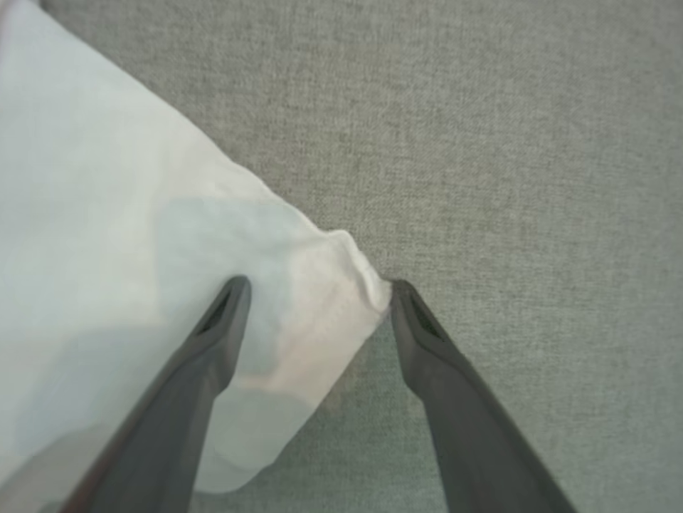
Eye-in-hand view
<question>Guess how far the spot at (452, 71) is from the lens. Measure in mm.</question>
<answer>Its depth is about 108 mm.</answer>
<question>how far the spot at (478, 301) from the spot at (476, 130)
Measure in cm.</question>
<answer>Looks like 5.4 cm.</answer>
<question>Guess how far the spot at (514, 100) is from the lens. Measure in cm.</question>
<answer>Close to 11.6 cm.</answer>
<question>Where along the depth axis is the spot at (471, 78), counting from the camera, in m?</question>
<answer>Its depth is about 0.110 m.</answer>
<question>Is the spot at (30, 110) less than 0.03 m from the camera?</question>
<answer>no</answer>
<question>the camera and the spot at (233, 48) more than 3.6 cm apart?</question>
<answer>yes</answer>
